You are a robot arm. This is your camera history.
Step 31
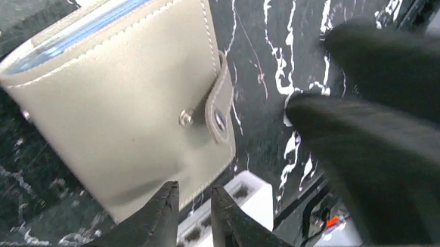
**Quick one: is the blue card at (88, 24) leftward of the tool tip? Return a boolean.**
true

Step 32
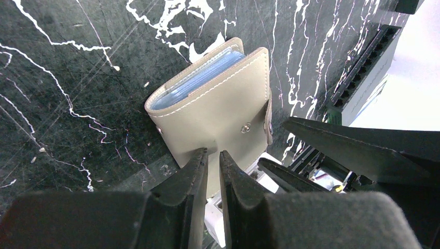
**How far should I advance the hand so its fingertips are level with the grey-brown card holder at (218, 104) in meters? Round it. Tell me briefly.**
About 0.01 metres, forward only.

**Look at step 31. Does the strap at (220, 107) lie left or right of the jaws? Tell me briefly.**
Right, that's it.

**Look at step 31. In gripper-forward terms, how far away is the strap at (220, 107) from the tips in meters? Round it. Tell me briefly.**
Approximately 0.03 metres.

